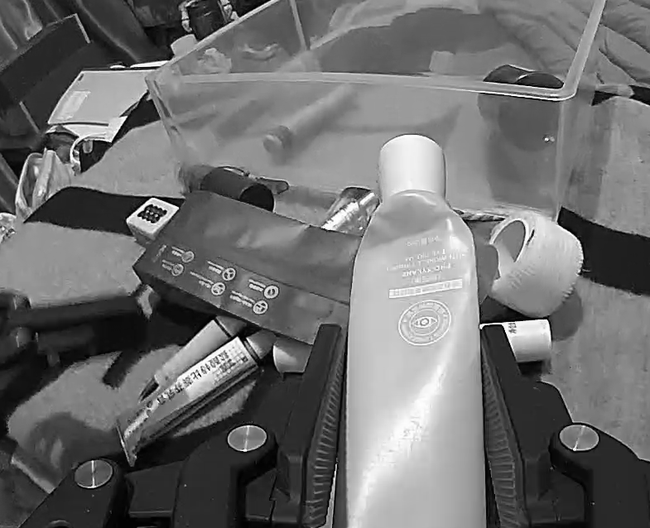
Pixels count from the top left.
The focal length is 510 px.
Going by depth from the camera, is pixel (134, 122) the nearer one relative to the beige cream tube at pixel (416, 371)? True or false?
false

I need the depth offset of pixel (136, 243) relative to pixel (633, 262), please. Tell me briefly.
The gap is 106 millimetres.

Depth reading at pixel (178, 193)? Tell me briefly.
Approximately 338 millimetres.

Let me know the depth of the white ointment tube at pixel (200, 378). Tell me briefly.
204 millimetres, roughly.

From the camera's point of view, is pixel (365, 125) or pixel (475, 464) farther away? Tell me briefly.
Pixel (365, 125) is the more distant one.

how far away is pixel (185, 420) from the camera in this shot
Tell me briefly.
Depth: 204 millimetres.

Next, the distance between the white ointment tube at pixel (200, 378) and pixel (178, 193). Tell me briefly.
It's about 171 millimetres.

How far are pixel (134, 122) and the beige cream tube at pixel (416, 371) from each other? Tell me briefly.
Close to 429 millimetres.

